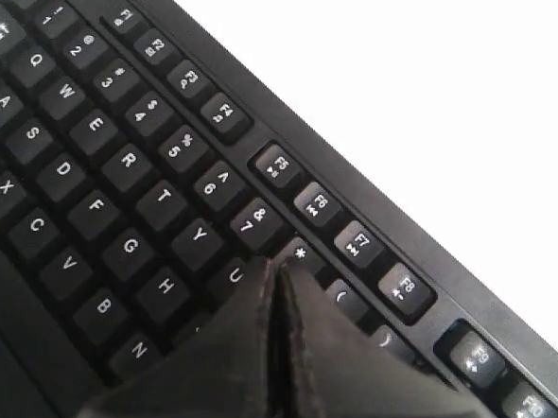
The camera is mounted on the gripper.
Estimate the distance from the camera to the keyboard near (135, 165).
About 6.5 in
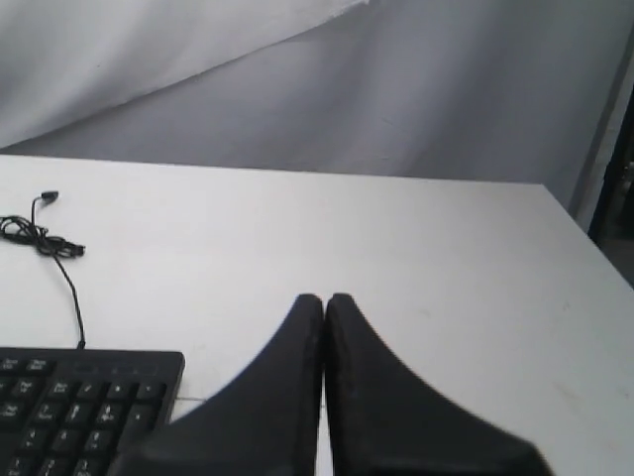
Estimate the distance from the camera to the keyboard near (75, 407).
About 12.4 in
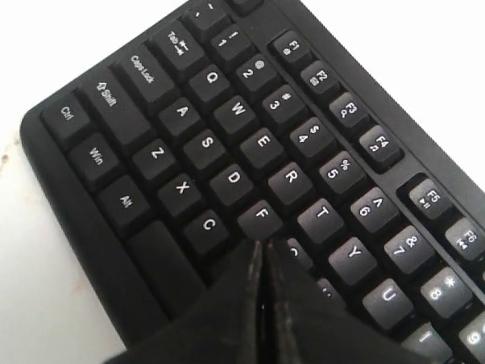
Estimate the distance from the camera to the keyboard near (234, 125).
About 6.6 in
